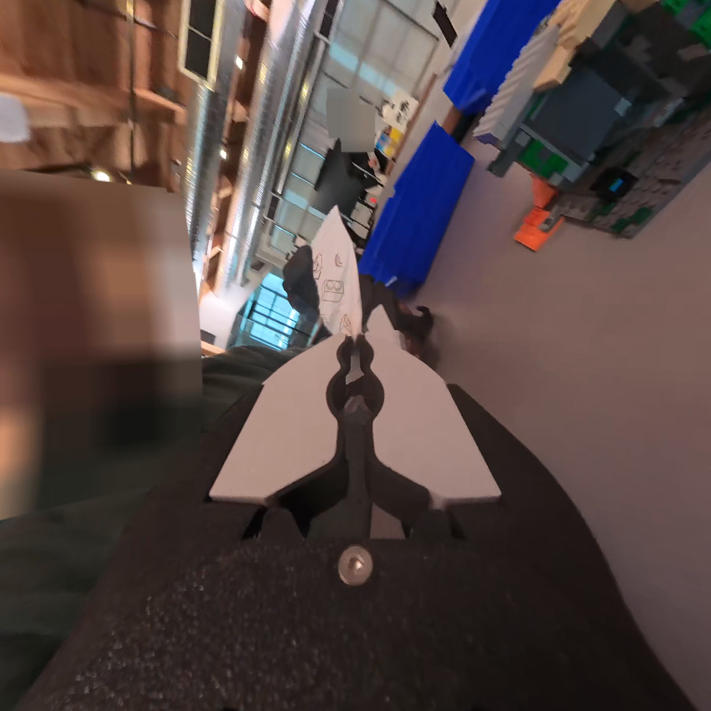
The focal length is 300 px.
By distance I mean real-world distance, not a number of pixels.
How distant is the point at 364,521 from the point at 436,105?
1.352 m

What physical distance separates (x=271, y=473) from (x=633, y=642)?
0.067 m

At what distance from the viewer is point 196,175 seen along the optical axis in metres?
3.434

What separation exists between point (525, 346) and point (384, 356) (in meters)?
0.175

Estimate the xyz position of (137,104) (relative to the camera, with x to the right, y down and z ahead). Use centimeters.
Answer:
(-210.1, -242.2, 287.6)

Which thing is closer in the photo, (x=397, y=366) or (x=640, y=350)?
(x=397, y=366)

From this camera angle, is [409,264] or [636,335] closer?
[636,335]

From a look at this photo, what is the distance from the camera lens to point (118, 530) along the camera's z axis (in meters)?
0.294

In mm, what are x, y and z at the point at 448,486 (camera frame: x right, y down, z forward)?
(20, 29, 66)

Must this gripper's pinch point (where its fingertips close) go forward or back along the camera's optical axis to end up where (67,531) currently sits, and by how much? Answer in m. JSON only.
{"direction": "forward", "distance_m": 0.139}

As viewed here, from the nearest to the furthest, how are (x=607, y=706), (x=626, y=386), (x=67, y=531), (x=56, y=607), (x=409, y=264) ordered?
(x=607, y=706) < (x=626, y=386) < (x=56, y=607) < (x=67, y=531) < (x=409, y=264)

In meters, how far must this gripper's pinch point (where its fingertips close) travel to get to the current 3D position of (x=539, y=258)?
0.216

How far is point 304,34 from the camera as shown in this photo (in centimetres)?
472.1

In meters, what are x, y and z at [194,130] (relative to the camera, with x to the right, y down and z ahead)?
(-1.703, -2.380, 3.151)

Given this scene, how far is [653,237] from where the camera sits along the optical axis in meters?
0.176

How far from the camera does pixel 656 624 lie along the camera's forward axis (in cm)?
11.1

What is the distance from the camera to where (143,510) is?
61mm

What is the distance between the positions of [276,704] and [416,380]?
76 millimetres

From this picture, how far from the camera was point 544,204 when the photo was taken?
27.7 cm

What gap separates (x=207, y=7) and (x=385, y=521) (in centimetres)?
404.6

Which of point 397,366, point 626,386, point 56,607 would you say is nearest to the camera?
point 397,366

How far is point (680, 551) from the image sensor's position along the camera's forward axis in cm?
11.3

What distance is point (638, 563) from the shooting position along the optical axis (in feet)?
0.400

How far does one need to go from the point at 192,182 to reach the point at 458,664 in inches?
174.00

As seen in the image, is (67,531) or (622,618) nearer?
(622,618)

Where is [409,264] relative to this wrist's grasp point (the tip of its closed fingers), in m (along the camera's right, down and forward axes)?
(0.094, -0.150, 0.375)

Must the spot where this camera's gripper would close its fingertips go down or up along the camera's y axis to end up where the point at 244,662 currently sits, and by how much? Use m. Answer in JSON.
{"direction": "down", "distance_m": 0.050}
